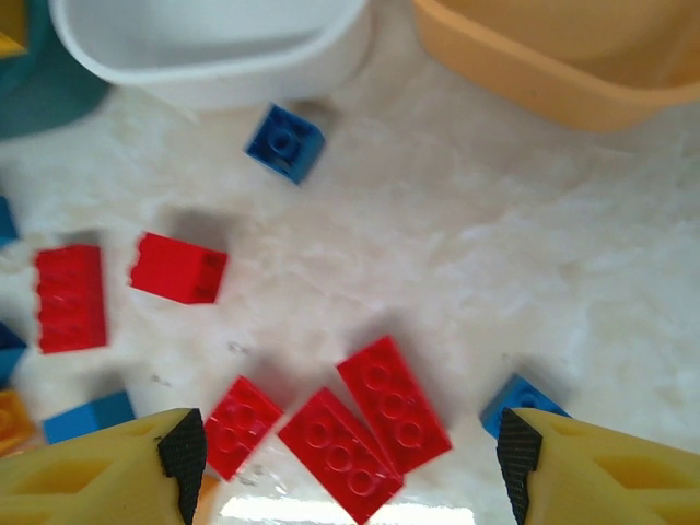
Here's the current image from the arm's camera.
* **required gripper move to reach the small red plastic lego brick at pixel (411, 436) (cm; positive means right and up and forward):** 3.0, -9.5, 8.6
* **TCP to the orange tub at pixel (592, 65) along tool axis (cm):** 18.7
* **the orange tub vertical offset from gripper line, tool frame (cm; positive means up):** 7.1
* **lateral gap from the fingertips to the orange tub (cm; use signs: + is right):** 13.2
